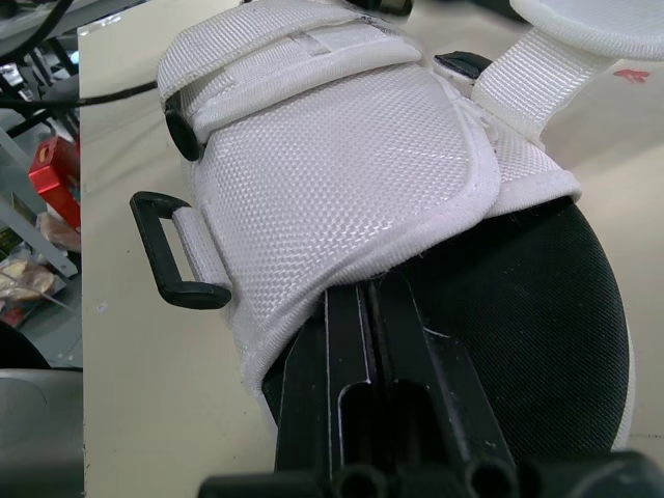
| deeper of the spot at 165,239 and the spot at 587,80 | the spot at 587,80 |
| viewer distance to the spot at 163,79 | 11 centimeters |
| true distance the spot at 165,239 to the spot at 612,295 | 10 centimeters |
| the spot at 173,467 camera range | 11 centimeters |
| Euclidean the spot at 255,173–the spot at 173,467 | 8 centimeters |
